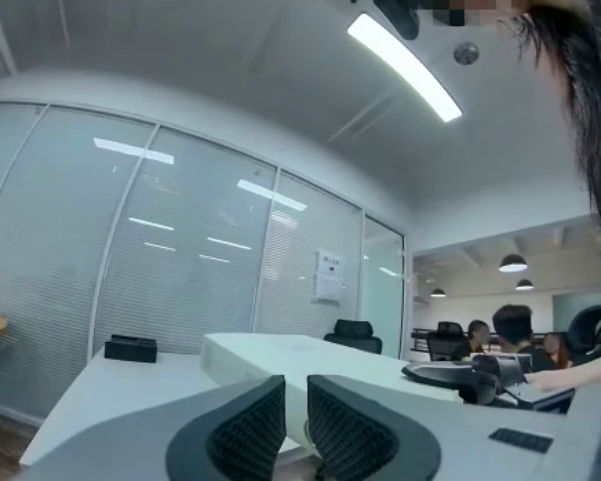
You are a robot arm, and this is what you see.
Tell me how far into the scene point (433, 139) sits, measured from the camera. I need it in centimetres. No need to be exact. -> 251
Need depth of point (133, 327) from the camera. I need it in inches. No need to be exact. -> 38
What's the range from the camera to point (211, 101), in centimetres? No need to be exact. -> 163
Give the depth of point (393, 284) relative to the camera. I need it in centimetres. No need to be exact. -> 235
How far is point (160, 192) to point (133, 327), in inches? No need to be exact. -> 35
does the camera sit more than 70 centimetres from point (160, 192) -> Yes
